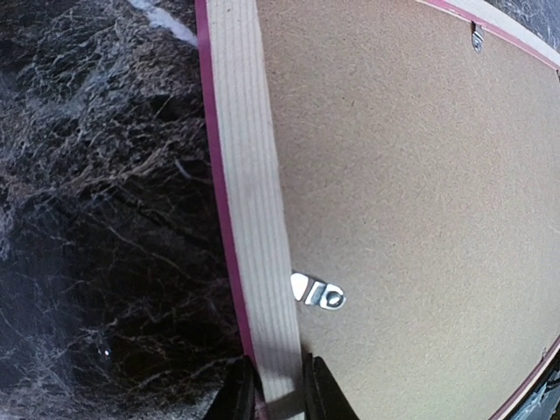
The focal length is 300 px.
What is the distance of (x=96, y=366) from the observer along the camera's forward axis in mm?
81

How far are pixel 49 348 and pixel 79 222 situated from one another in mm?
47

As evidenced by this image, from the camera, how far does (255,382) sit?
9.0cm

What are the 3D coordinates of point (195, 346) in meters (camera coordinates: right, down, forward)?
(-0.026, 0.046, 0.093)

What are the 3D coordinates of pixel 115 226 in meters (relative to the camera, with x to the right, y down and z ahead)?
(-0.046, 0.004, 0.081)

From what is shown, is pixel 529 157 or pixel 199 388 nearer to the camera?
pixel 199 388

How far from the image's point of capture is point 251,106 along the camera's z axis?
8.8 cm

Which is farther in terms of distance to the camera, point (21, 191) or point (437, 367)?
point (437, 367)

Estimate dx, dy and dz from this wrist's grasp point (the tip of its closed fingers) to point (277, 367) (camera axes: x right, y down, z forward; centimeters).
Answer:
(-0.1, -0.3, -0.2)

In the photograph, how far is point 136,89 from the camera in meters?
0.078

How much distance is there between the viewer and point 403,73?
108mm

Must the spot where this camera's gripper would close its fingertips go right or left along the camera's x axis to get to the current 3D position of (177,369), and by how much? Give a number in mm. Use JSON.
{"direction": "left", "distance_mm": 36}

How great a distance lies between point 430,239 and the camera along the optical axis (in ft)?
0.387

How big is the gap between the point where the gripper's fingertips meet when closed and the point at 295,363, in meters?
0.006

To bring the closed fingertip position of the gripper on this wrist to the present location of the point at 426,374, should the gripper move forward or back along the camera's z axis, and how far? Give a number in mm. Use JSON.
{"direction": "forward", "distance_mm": 37}

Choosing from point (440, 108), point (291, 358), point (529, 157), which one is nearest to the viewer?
point (291, 358)

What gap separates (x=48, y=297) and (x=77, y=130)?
0.173ft

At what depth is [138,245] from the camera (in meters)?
0.084

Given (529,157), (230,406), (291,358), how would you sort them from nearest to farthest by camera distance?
1. (230,406)
2. (291,358)
3. (529,157)

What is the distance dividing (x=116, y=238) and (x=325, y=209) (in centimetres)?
6.8

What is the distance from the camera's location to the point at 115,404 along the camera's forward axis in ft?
0.276

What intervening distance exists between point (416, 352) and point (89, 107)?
0.546 ft

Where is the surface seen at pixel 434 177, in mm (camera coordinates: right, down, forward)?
(70, -15, 116)

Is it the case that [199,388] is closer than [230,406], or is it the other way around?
[230,406]

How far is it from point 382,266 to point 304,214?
0.040 metres

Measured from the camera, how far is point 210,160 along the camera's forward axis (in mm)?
89

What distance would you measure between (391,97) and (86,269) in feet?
0.409
